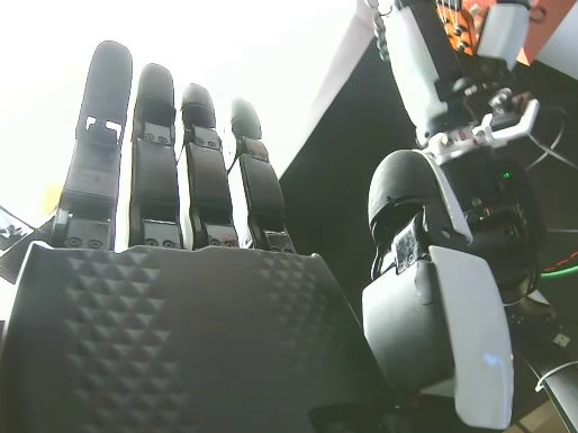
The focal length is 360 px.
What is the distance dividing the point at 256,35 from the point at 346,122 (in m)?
0.369

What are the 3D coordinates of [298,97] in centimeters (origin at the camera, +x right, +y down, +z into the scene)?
(2.0, -25.9, 77.6)

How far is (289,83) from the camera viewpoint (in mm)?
737

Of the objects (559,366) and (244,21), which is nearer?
(559,366)

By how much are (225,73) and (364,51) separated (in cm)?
39.5

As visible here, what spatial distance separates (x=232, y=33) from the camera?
0.583 metres

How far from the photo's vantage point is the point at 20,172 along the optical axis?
1.638 feet

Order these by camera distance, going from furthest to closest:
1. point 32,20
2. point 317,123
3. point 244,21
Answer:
1. point 317,123
2. point 244,21
3. point 32,20

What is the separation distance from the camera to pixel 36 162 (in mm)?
504

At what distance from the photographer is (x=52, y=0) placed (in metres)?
0.412

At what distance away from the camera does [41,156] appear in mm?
505

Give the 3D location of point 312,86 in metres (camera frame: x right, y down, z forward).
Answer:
(0.050, -0.287, 0.785)

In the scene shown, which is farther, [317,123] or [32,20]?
[317,123]

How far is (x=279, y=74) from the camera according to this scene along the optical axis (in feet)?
2.303

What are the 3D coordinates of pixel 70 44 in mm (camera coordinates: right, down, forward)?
(-287, -226, 450)

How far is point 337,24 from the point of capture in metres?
0.731

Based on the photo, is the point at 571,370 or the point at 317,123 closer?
the point at 571,370

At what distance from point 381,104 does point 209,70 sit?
0.505 meters

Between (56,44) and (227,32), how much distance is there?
25.4cm

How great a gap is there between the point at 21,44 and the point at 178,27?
0.676 ft

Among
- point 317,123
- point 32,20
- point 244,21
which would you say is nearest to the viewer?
point 32,20

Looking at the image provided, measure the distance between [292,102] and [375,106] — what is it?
0.268m

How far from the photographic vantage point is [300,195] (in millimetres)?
962
